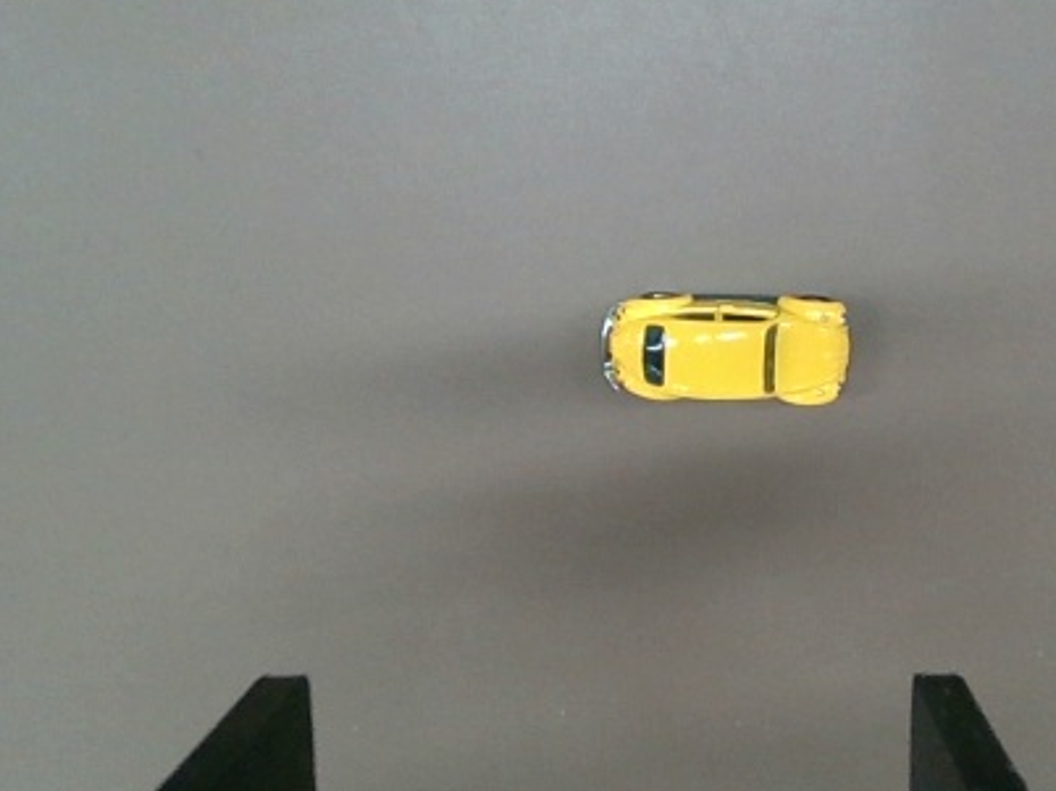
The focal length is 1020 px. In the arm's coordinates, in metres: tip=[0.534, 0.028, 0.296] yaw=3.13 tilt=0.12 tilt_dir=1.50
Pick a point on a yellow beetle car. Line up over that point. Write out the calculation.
Yellow beetle car: pixel (673, 345)
Going straight down, the gripper lands at: (658, 321)
Error right in the picture ≈ 0.007 m
Error up in the picture ≈ -0.010 m
Picture right, in the arm's axes = (cos(yaw), sin(yaw)) = (cos(3.13), sin(3.13)) = (-1.000, 0.012)
Picture up, in the arm's axes = (-sin(yaw), cos(yaw)) = (-0.012, -1.000)
Move = error right × picture right + error up × picture up = 0.007 × (-1.000, 0.012) + (-0.010) × (-0.012, -1.000) = (-0.007, 0.010) m
New position = tip + move = (0.534, 0.028) + (-0.007, 0.010) = (0.527, 0.038) m
Distance to move = √((-0.007)² + 0.010²) = 0.012 m
Already lined up (within 0.02 m)? 0.012 < 0.02, so yes
